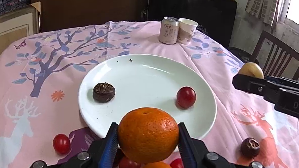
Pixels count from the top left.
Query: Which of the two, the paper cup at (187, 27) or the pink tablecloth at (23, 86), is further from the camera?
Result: the paper cup
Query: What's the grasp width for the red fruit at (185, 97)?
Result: 3.9 centimeters
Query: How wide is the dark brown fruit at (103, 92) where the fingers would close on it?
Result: 4.2 centimeters
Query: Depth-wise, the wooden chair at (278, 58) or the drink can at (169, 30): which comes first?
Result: the drink can
